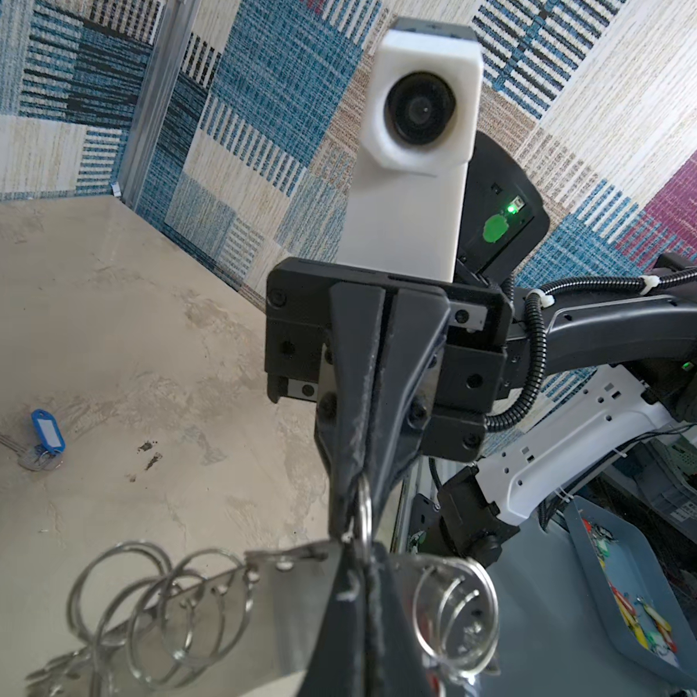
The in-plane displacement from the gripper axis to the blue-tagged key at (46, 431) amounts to 293 mm left and 153 mm down.
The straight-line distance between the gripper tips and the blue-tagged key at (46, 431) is 405 mm.
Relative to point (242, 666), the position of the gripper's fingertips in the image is higher.
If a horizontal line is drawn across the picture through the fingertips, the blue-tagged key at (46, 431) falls above it.
